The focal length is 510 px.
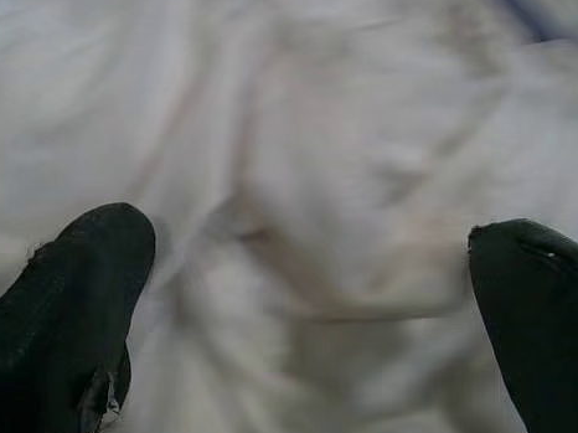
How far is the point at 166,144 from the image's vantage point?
0.114 meters

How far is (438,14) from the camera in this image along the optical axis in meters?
0.169

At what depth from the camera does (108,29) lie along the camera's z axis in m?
0.129

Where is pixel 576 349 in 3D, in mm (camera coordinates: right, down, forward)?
(40, 18, 72)

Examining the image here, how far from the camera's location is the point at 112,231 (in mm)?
92

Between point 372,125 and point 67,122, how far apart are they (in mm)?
73

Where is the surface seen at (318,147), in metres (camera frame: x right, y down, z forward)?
(0.007, -0.016, 0.117)

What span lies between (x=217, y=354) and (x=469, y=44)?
124 mm

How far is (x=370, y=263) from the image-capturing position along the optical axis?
0.110 m

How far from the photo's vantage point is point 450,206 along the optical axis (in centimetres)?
11.8

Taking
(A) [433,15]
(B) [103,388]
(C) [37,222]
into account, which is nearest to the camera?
(B) [103,388]

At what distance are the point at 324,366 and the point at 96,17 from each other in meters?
0.106

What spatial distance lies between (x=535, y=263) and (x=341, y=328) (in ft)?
0.150

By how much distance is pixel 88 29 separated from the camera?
0.129 m

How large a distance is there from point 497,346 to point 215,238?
60 millimetres

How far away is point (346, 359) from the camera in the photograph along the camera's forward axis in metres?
0.112

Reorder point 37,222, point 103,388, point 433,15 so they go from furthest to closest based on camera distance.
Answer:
point 433,15 → point 37,222 → point 103,388

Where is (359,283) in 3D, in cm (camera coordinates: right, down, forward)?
(1.5, 1.5, 11.1)

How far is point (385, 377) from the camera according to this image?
11.0 centimetres

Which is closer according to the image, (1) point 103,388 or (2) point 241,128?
(1) point 103,388

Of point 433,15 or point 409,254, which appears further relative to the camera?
point 433,15

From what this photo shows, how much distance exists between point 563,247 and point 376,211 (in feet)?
0.137

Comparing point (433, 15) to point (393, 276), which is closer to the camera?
point (393, 276)
